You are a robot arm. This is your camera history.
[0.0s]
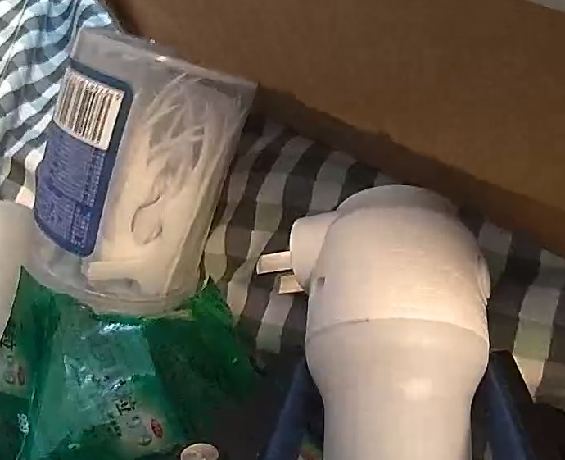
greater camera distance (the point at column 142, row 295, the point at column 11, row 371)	The point at column 142, row 295.
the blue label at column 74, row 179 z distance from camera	128 mm.
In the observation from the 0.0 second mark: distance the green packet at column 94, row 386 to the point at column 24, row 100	178 mm.
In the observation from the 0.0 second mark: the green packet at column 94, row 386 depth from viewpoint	109 mm.
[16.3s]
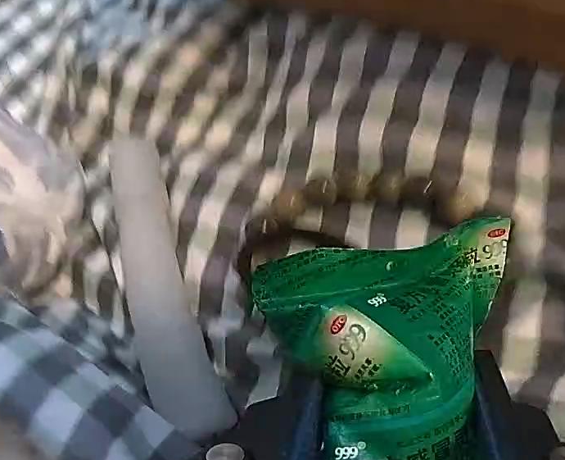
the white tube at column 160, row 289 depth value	164 mm.
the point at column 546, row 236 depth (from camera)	132 mm.
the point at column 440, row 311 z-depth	102 mm.
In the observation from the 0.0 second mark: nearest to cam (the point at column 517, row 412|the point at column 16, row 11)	The point at column 517, row 412.
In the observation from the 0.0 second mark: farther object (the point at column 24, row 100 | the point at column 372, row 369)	The point at column 24, row 100.
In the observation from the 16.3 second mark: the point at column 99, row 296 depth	186 mm.
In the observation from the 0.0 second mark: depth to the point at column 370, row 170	154 mm.
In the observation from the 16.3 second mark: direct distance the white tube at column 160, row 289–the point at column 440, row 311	96 mm.
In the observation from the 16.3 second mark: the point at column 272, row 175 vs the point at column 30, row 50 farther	The point at column 30, row 50.
